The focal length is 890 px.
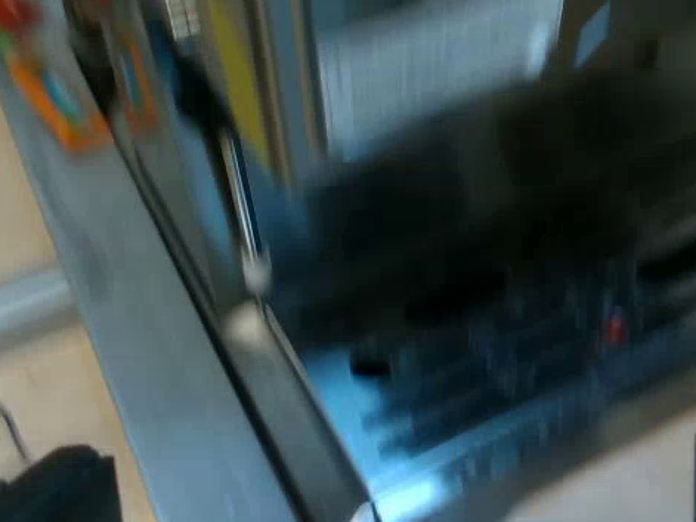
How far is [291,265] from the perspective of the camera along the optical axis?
1.386ft

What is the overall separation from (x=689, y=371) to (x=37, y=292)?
326 millimetres

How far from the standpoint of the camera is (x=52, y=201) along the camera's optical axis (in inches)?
19.12

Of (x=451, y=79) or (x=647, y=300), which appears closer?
(x=451, y=79)

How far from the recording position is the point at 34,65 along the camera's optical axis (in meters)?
0.546

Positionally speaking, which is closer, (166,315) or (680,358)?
(680,358)

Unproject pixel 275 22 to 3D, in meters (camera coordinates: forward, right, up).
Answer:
(0.199, -0.016, 0.052)

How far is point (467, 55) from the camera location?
227 millimetres

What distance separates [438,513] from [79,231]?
9.31 inches

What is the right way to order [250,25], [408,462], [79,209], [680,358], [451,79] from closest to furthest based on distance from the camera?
[250,25]
[451,79]
[408,462]
[680,358]
[79,209]

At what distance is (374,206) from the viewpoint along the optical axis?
425mm

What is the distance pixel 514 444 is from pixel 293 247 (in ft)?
0.440

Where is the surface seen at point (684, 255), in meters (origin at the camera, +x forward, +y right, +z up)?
(0.433, 0.164, 0.003)

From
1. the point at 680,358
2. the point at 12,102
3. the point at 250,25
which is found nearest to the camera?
the point at 250,25

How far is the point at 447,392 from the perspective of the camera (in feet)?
1.274

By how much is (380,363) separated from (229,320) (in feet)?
0.253

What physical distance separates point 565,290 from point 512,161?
0.073 metres

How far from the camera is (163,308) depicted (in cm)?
43.5

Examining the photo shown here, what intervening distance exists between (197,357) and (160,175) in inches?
4.07

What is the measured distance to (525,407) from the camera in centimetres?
38.2

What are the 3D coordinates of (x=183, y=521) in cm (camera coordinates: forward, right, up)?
(36.4, -6.6, -10.6)

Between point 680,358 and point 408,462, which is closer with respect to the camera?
point 408,462

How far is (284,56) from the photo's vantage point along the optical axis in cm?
20.6
